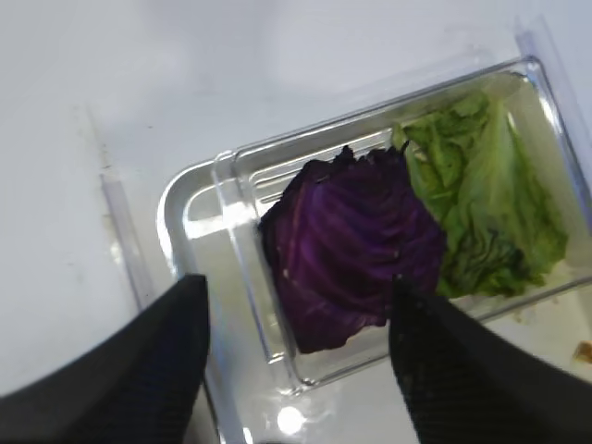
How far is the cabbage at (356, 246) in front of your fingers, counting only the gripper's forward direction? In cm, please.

Close to 12.3 centimetres.

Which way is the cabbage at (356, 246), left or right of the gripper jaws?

Right, no doubt.

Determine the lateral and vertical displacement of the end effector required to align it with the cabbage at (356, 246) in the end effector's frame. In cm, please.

You'd move 3.4 centimetres to the right and 4.6 centimetres down.

